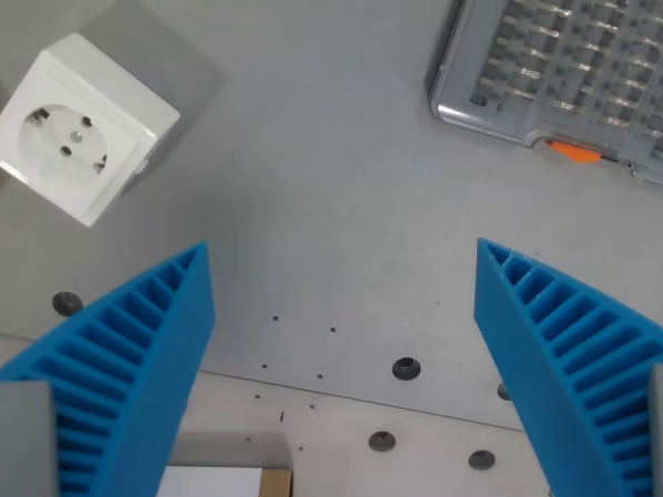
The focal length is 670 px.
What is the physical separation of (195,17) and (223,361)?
0.674ft

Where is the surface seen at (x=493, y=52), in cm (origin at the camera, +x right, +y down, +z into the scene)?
(7.9, -9.5, 32.7)

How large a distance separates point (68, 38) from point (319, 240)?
6.47 inches

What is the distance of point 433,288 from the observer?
399mm

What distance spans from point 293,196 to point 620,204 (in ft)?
0.60

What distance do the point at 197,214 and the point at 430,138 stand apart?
0.446 ft

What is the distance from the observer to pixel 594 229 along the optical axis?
38.2cm

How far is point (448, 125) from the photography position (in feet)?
1.17

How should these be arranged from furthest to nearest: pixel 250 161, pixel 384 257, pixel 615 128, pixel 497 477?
1. pixel 497 477
2. pixel 384 257
3. pixel 250 161
4. pixel 615 128

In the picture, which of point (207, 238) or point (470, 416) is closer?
point (207, 238)

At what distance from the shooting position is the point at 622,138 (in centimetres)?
33.9

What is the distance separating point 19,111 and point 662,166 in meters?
0.32

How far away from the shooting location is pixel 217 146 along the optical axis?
363 millimetres

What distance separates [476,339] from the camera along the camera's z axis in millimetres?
414

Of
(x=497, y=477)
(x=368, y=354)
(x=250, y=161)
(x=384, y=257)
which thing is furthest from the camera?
(x=497, y=477)

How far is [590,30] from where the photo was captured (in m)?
0.32

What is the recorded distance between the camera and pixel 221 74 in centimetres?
34.6

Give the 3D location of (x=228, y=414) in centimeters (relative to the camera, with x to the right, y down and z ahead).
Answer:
(-6.7, 10.9, 44.0)

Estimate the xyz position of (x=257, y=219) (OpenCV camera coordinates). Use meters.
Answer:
(-0.042, -0.016, 0.381)

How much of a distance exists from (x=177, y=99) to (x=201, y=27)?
3.9 centimetres

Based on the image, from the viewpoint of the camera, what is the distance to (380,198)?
37.5 centimetres

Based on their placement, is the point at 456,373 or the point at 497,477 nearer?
the point at 456,373

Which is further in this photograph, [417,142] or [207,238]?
[207,238]
